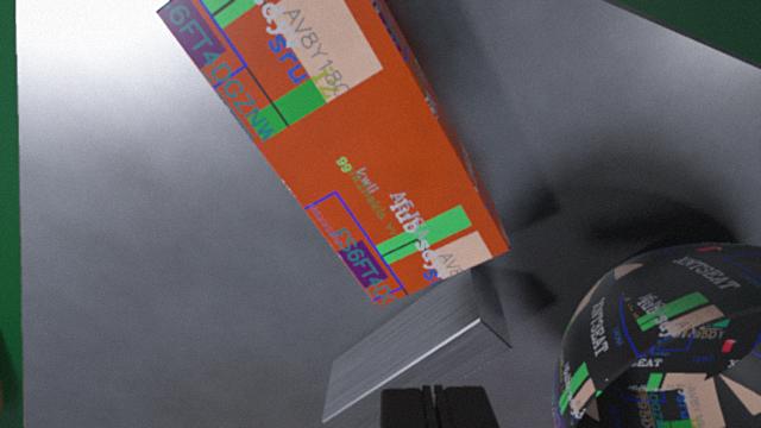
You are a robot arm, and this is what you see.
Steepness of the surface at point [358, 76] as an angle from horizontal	0 degrees
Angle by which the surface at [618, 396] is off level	56 degrees
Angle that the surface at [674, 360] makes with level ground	0 degrees
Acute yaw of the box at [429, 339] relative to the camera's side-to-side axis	45 degrees
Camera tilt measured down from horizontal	61 degrees
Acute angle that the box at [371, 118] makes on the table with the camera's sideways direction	59 degrees
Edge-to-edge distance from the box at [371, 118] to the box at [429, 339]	2.4 centimetres
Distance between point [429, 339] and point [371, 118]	11.1 centimetres
